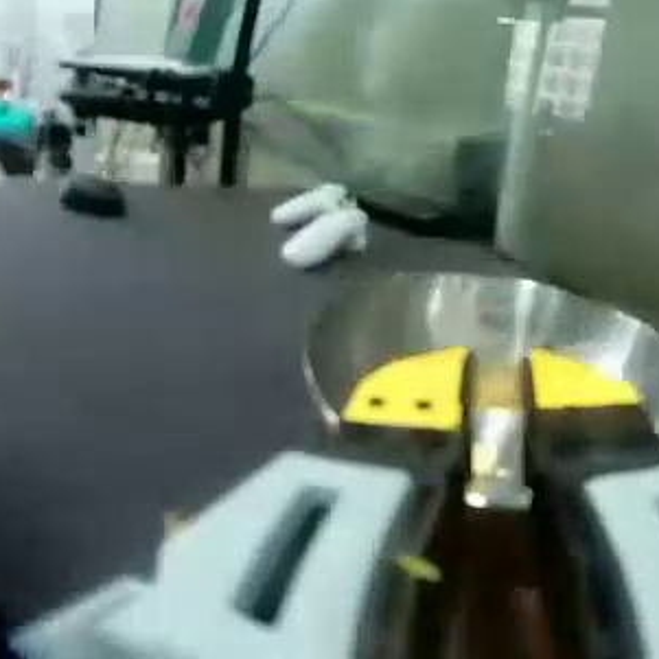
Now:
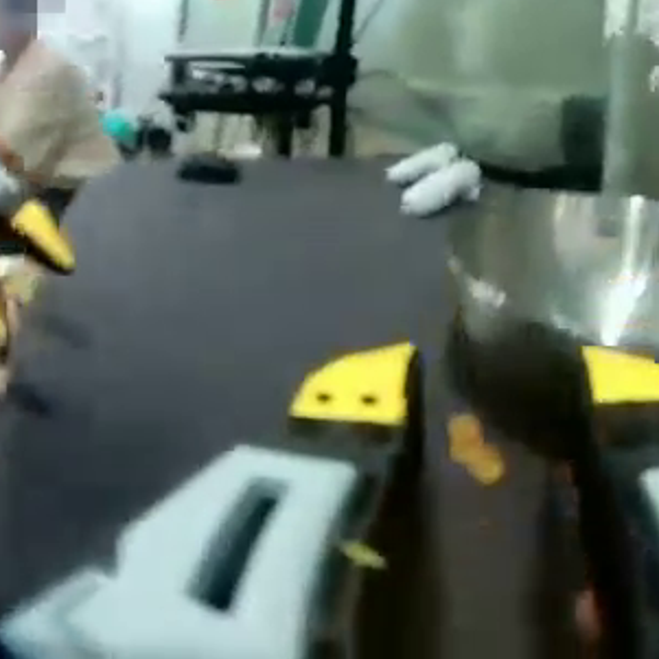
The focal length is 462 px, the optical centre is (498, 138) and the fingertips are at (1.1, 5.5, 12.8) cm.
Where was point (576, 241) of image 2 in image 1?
[457, 331]
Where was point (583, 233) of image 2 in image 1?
[465, 321]
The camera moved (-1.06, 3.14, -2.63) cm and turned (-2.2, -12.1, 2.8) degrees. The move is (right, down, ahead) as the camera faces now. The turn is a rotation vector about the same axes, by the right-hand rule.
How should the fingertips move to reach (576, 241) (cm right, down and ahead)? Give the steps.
In image 1: (457, 331)
Lens distortion: too large to triangulate
Depth ~ 31.0 cm
Right of the camera ~ 5.4 cm
Down from the camera ~ 7.1 cm
From the fingertips = (right, down, depth) - fingertips = (5.4, 7.1, 31.0) - (1.1, 5.5, 12.8) = (4.3, 1.6, 18.2) cm
Between the fingers? no
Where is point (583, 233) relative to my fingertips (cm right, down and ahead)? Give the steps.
In image 1: (465, 321)
Lens distortion: too large to triangulate
Depth ~ 31.5 cm
Right of the camera ~ 6.0 cm
Down from the camera ~ 6.6 cm
From the fingertips = (right, down, depth) - fingertips = (6.0, 6.6, 31.5) - (1.1, 5.5, 12.8) = (4.9, 1.1, 18.7) cm
Between the fingers? no
